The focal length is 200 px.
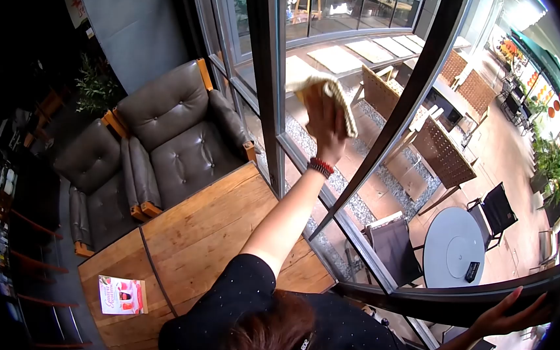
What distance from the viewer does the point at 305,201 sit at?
36.4 centimetres

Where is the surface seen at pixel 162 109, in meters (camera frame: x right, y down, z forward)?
(-0.710, -0.391, 1.024)

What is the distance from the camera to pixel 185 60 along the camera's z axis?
1.021 metres

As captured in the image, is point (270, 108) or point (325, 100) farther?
point (270, 108)

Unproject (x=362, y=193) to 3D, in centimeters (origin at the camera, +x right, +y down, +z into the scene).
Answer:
(73.4, 16.5, 169.8)

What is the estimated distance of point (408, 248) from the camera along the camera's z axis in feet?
3.815

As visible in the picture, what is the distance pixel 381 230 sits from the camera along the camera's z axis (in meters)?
1.240

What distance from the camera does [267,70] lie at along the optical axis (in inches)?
19.49

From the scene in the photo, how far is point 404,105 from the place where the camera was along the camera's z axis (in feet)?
0.657

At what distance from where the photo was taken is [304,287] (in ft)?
2.083

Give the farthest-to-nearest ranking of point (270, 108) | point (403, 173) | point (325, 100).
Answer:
point (403, 173) > point (270, 108) > point (325, 100)

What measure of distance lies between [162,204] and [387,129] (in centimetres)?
108.6

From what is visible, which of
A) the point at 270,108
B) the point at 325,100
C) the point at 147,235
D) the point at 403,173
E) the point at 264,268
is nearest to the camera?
the point at 264,268

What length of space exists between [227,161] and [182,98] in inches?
18.93

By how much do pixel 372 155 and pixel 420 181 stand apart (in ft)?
6.433

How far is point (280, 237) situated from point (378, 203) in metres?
1.589

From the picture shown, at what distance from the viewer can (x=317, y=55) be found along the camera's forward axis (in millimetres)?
1711

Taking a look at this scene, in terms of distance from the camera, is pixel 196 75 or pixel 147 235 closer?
pixel 147 235

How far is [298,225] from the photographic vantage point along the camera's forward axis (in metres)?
0.362

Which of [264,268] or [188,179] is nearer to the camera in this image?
[264,268]

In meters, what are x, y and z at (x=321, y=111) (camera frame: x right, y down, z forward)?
(0.081, -0.123, 0.373)

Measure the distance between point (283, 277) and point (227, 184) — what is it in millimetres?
441

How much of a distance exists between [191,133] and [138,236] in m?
0.767
